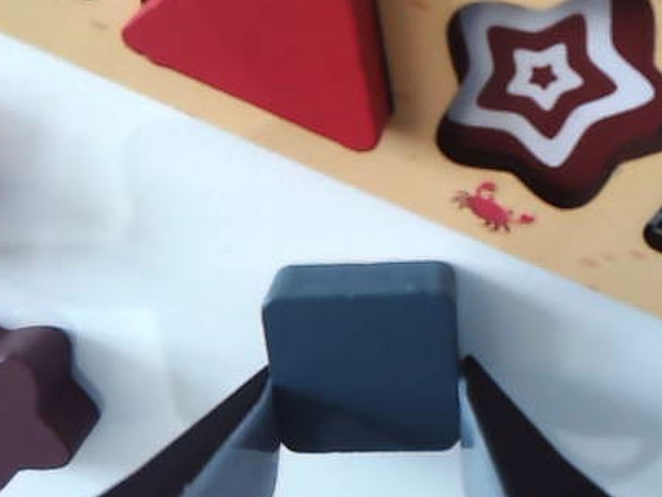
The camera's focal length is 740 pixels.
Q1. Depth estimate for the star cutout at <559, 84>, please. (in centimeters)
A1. approx. 9.8 cm

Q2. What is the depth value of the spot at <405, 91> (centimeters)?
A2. approx. 10.0 cm

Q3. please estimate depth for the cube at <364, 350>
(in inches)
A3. approx. 4.7 in

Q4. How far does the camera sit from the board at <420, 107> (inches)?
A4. approx. 4.0 in

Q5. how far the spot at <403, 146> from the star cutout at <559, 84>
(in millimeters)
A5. approx. 23 mm

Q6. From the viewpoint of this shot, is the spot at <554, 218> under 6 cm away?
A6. no

